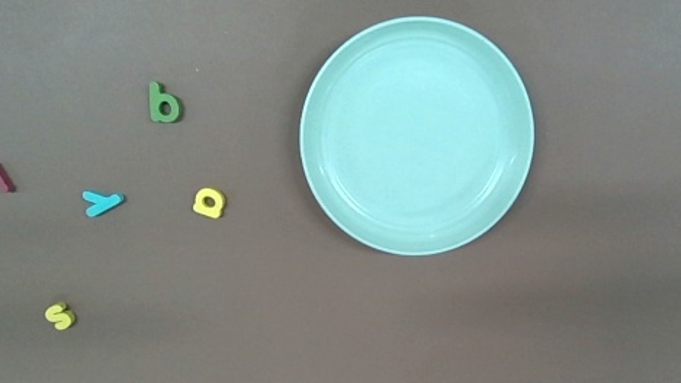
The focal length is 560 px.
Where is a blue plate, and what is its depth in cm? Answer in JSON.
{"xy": [418, 118], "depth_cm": 48.8}
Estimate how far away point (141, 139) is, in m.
0.49
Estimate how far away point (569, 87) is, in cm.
48.7
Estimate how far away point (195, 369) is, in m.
0.57
